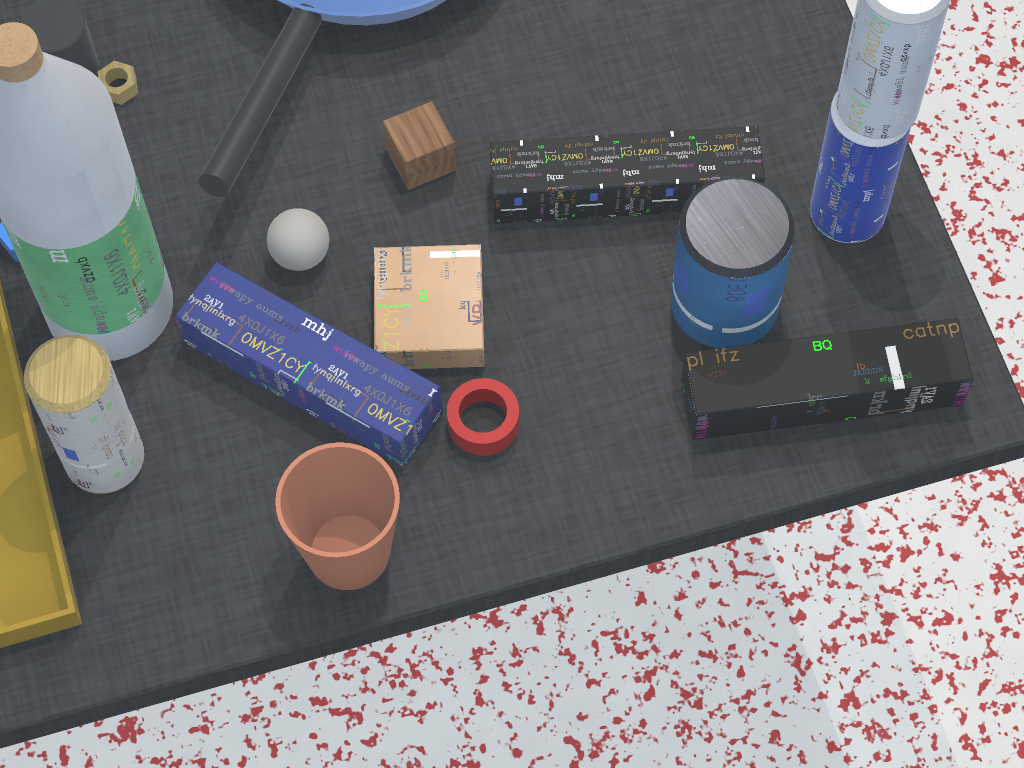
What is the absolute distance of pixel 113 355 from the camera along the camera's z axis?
1.49m

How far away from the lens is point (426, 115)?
5.038 feet

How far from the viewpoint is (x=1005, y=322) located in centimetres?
234.0

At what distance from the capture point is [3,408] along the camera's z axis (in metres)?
1.48

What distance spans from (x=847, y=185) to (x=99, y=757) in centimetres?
105.0

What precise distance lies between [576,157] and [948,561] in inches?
34.53

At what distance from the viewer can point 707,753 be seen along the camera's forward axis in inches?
84.26

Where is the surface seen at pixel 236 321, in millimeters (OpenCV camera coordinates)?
(-183, -41, 1465)

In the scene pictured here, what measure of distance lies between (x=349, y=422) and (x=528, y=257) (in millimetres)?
182

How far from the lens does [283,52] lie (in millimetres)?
1542

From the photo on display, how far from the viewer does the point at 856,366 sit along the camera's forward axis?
56.82 inches

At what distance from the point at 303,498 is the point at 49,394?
173 mm

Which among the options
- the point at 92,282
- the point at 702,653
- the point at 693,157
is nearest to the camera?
the point at 92,282

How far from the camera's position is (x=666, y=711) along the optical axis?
2.16 metres

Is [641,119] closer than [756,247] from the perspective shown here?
No

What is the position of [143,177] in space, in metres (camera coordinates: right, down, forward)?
(-0.260, -0.146, 1.561)

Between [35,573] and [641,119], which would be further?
[641,119]

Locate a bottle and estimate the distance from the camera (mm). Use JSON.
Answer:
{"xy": [76, 202], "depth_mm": 1317}
